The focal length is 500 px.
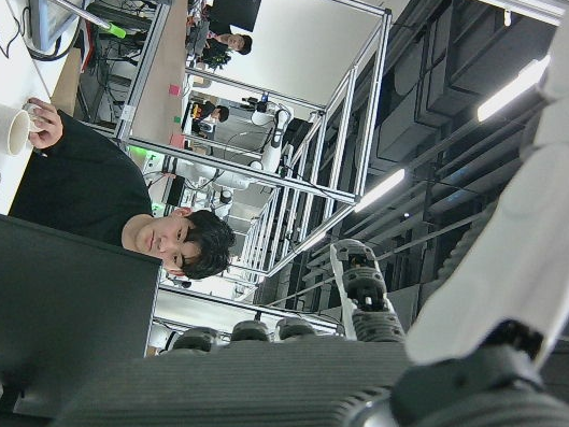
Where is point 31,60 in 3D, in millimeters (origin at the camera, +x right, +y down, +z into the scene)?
(-536, -324, 1036)

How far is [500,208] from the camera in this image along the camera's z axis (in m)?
0.088

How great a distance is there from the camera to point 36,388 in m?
0.631

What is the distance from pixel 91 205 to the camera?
4.198 feet

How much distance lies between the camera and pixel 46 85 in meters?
1.152

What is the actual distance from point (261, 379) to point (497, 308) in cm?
4.4

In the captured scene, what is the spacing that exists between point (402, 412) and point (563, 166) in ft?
0.153

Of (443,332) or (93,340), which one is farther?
(93,340)

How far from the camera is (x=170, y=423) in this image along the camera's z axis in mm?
81

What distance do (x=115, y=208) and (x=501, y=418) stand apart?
1.331 metres

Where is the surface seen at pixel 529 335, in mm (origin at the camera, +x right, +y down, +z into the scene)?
(37, 18, 76)

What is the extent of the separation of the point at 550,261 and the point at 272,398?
0.051m

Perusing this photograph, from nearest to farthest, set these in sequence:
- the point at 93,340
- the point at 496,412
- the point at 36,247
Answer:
the point at 496,412 → the point at 36,247 → the point at 93,340

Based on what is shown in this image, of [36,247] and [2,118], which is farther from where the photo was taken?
[2,118]

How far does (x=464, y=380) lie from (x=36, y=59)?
3.848ft

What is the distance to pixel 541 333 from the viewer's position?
7.6cm

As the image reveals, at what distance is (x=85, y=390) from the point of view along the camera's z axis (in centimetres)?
8.9

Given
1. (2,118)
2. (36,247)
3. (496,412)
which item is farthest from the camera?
(2,118)

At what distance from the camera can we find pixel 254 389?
9.1 centimetres

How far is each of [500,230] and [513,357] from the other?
0.021m

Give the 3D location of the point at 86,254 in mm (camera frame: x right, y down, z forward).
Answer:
(-204, 42, 506)

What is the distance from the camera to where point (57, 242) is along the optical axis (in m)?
0.501
